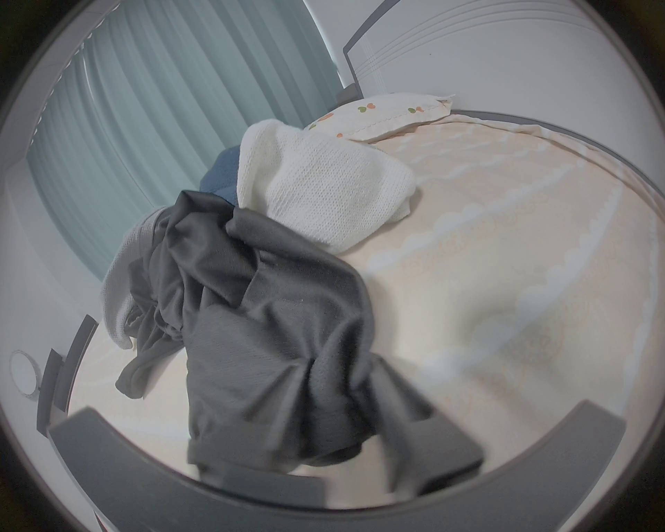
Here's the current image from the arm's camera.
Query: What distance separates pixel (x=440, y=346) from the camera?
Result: I'd estimate 6.7 cm.
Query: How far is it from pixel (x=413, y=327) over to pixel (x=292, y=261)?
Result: Straight line: 10.9 cm.
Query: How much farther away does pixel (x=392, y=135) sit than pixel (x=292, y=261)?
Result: It's 21.9 cm deeper.
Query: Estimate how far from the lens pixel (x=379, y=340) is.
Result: 8.9 cm.
